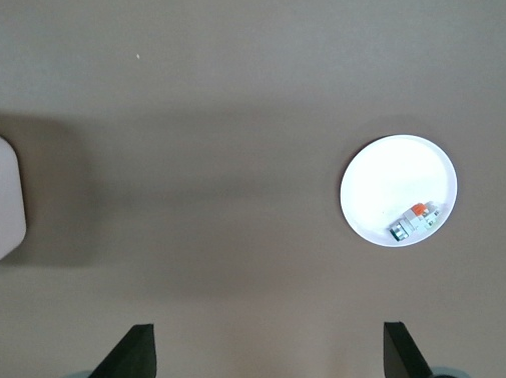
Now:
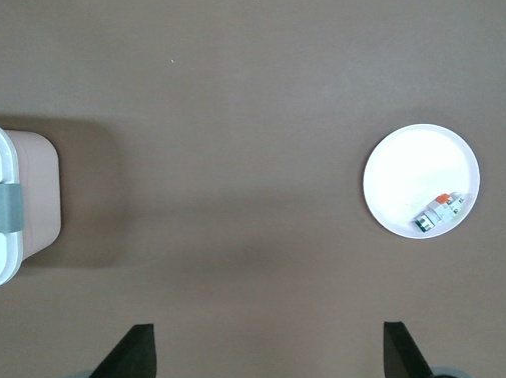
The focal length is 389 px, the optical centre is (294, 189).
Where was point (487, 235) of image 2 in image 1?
[459, 242]
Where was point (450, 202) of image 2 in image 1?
[426, 214]
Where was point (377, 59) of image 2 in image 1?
[360, 63]
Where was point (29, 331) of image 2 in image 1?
[1, 325]
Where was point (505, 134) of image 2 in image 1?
[486, 146]
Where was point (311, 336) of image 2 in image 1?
[284, 332]
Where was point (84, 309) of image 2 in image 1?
[57, 305]
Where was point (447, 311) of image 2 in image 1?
[415, 311]
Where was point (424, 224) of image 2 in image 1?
[398, 234]
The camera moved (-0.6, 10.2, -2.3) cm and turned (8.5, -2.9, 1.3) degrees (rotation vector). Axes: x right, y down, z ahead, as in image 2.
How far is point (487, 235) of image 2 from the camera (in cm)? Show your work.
Same point in image 1: (459, 242)
Lens distortion: small
Corrected for the turn = (459, 242) rotated by (-8.5, 2.9, -1.3) degrees = (490, 300)
Shift in y = 300 - 235 = 65 px
Pixels from centre = 300 - 189 = 111 px
Depth = (focal length · move down - pixels from centre · move ahead) / shift = (389 · 10.2 - 111 · (-2.3)) / 65 = (3967.8 - (-255.3)) / 65 = 4223.1 / 65 = 65.0 cm
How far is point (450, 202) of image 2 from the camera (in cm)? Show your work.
Same point in image 1: (426, 214)
Lens distortion: small
Corrected for the turn = (426, 214) rotated by (-8.5, 2.9, -1.3) degrees = (453, 271)
Shift in y = 271 - 202 = 69 px
Pixels from centre = 271 - 189 = 82 px
Depth = (focal length · move down - pixels from centre · move ahead) / shift = (389 · 10.2 - 82 · (-2.3)) / 69 = (3967.8 - (-188.6)) / 69 = 4156.4 / 69 = 60.2 cm
